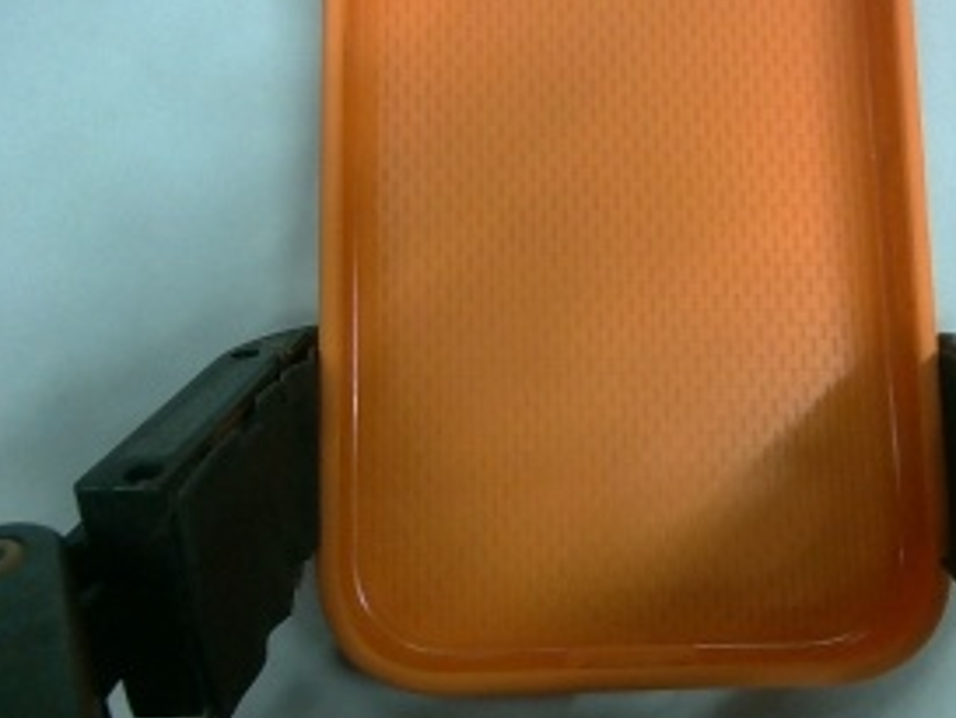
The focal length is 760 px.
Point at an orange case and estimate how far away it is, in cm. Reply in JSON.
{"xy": [632, 502], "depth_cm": 8.6}
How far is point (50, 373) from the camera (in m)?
0.100
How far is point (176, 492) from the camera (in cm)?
6.2
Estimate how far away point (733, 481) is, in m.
0.087
